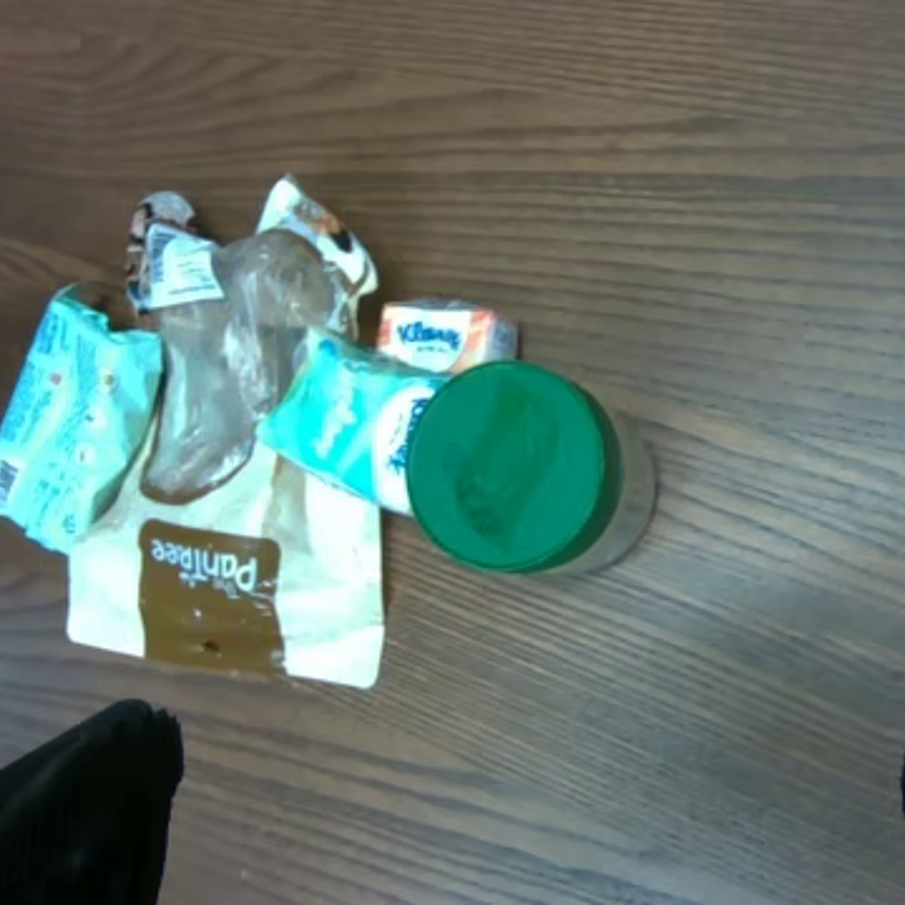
Say how far the tool tip is from the soft teal-and-white Kleenex tissue packet located at 79,411.
=> 36.5 cm
